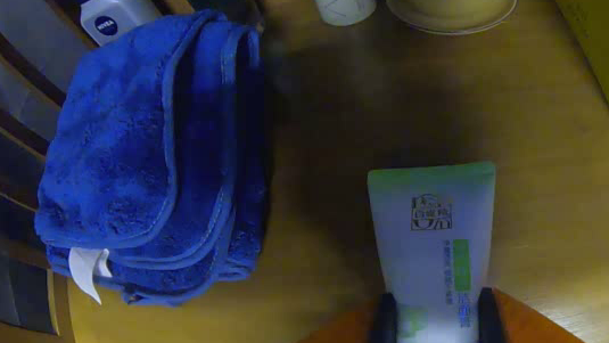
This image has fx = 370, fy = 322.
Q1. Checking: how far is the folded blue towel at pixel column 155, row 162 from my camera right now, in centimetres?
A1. 17.6

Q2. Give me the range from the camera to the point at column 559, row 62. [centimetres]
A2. 18.9

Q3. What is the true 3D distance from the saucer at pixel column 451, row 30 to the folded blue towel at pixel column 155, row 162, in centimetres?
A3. 20.0

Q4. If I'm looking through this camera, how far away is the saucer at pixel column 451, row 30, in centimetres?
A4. 21.5

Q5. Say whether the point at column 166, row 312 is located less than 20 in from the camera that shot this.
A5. yes

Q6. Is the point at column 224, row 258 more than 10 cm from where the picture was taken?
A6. yes

